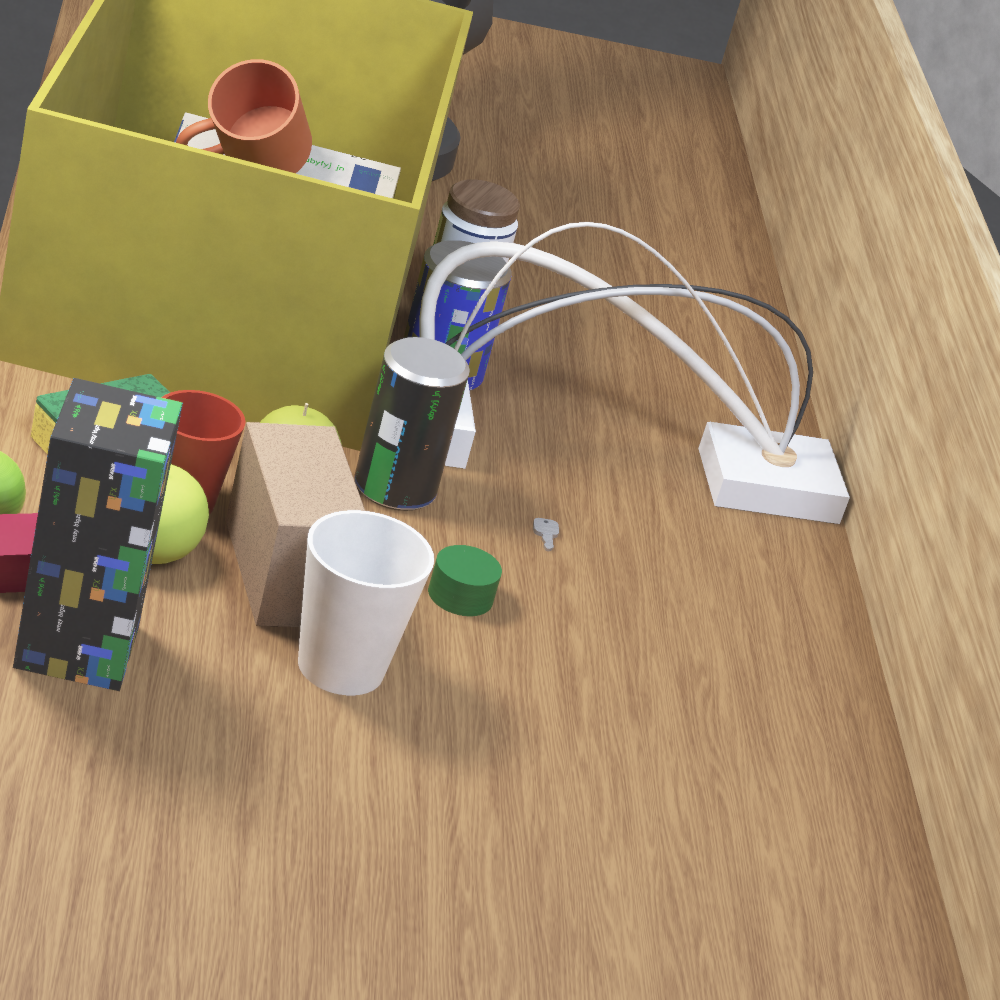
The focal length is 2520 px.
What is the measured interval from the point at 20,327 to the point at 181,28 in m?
0.408

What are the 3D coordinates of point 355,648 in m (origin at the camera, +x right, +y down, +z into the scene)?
(-0.098, 0.101, 1.712)

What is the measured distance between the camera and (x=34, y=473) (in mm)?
1873

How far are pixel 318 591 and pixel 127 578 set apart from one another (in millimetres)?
134

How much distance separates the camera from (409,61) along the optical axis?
2243mm

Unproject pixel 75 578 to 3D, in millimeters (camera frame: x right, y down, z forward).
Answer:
(-276, 51, 1639)

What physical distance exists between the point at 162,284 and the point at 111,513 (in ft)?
1.219

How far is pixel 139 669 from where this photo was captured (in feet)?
5.620

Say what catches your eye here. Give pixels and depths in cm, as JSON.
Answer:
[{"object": "can", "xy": [411, 423], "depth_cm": 189.7}, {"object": "cup", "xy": [355, 611], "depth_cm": 169.0}]

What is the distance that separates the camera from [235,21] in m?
2.238

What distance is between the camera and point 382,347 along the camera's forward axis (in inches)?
76.76

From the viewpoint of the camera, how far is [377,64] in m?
2.247

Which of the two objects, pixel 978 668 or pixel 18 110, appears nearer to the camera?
pixel 978 668

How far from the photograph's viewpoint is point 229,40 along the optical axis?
2248 millimetres

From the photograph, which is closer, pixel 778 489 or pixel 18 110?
pixel 778 489

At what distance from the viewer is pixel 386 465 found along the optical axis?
6.302 feet

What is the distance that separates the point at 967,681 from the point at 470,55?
3.877 ft

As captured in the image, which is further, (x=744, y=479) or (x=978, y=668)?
(x=744, y=479)
